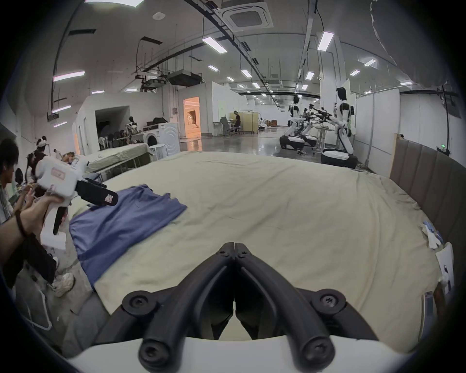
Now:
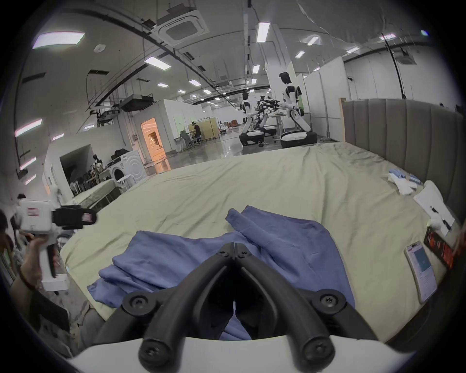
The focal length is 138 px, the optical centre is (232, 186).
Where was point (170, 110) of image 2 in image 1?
[215, 94]
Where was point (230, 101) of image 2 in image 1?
[275, 101]
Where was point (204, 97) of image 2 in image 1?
[251, 90]
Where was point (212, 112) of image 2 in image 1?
[254, 106]
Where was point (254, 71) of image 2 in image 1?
[307, 77]
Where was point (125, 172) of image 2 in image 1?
[160, 140]
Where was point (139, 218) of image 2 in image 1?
[177, 195]
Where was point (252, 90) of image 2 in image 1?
[300, 96]
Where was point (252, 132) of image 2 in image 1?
[293, 138]
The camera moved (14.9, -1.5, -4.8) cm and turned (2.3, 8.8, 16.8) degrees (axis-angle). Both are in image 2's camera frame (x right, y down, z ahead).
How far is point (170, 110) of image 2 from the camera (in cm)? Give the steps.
In image 1: (215, 94)
Lens distortion: too large to triangulate
Depth ≈ 634.6 cm
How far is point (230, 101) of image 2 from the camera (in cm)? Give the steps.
In image 1: (275, 101)
Lens distortion: too large to triangulate
Depth ≈ 719.7 cm
